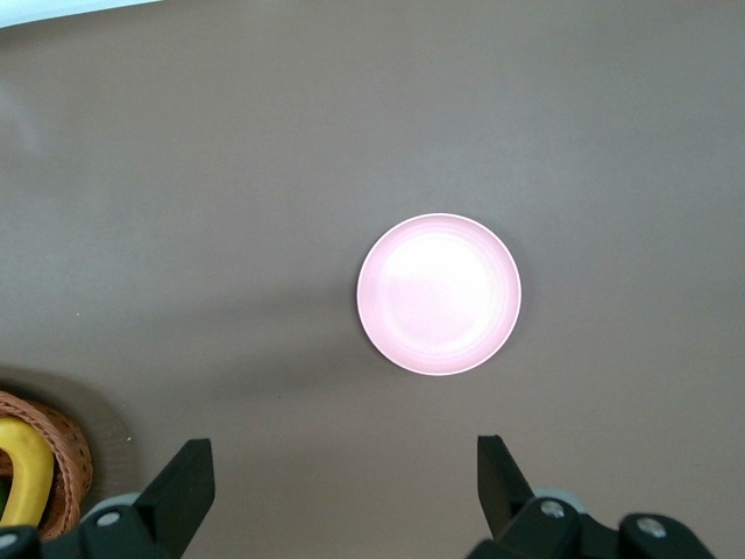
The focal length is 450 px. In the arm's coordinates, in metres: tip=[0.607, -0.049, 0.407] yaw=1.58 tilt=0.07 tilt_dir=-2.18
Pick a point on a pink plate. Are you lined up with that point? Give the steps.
Pink plate: pixel (438, 288)
Spot straight below the gripper: (382, 305)
Gap right in the picture ≈ 0.070 m
Gap up in the picture ≈ 0.020 m
Picture right, in the arm's axes = (cos(yaw), sin(yaw)) = (cos(1.58), sin(1.58)) = (-0.009, 1.000)
Picture up, in the arm's axes = (-sin(yaw), cos(yaw)) = (-1.000, -0.009)
Move = gap right × picture right + gap up × picture up = 0.070 × (-0.009, 1.000) + 0.020 × (-1.000, -0.009) = (-0.021, 0.070) m
Target = tip + move = (0.607, -0.049) + (-0.021, 0.070) = (0.586, 0.021) m
Distance to move = √((-0.021)² + 0.070²) = 0.073 m
Lined up (within 0.02 m)? 0.073 ≥ 0.02, so no
